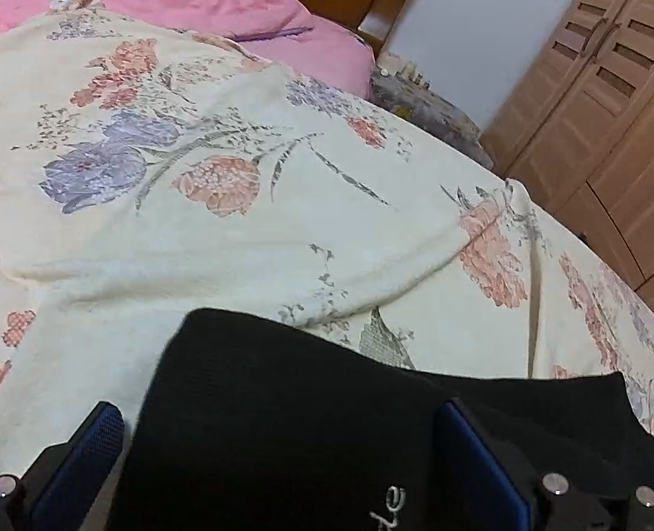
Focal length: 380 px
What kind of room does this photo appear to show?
A bedroom
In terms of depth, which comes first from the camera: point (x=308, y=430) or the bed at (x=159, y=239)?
Point (x=308, y=430).
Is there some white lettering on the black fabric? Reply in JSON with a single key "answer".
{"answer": "yes"}
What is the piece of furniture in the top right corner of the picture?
It is a wooden wardrobe with slatted doors.
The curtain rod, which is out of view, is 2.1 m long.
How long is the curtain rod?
The curtain rod is 2.1 m long.
